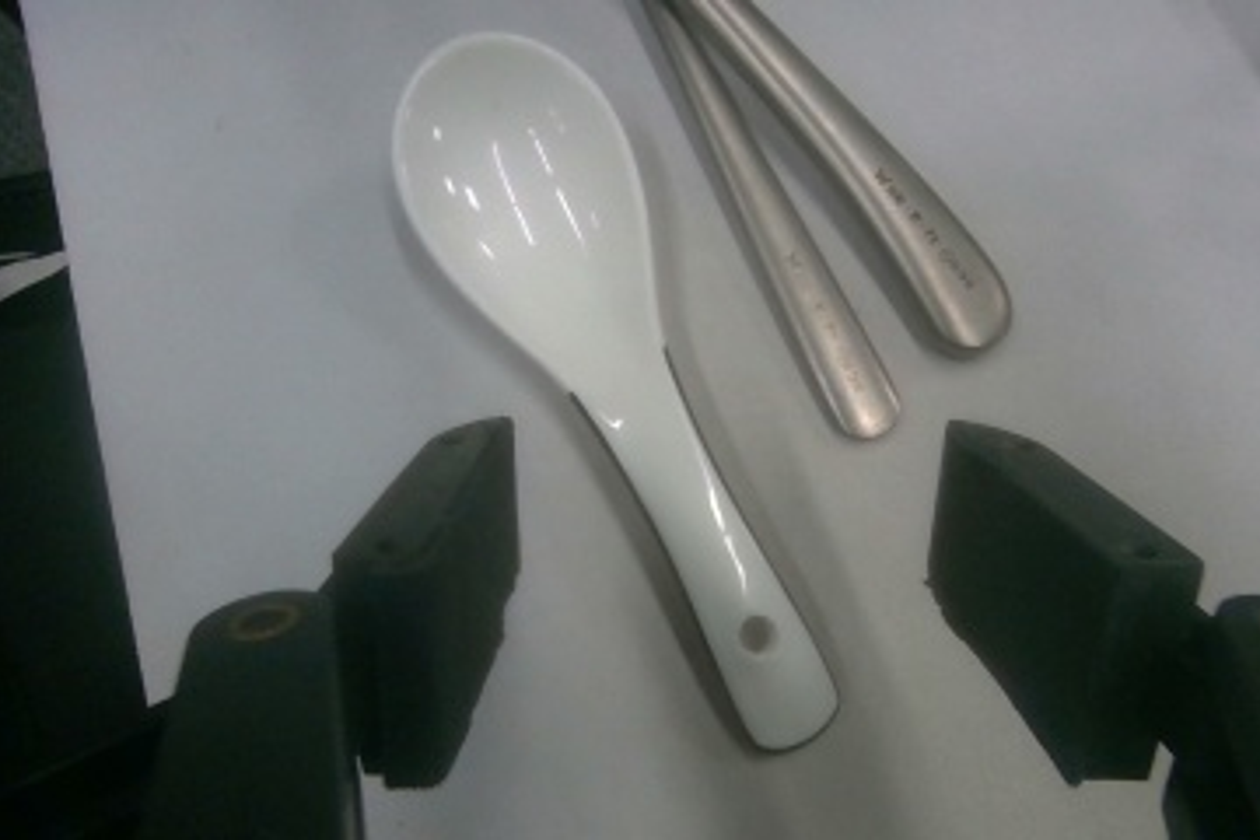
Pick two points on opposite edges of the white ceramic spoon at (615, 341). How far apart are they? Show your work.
Actual size ≈ 13.7 cm
Edges: (439, 47), (835, 707)
Size in pixels = √((835 − 439)² + (707 − 47)²) = 770 px
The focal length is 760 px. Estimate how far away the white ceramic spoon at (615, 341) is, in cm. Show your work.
Distance from the camera = focal length × actual size / size in pixels = 760 × 13.7 / 770 = 13.5 cm
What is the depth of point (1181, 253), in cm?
15.1
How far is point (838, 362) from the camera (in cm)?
14.5
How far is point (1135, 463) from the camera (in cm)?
14.0
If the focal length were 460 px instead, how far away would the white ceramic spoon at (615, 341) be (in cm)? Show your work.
Distance from the camera = focal length × actual size / size in pixels = 460 × 13.7 / 770 = 8.2 cm
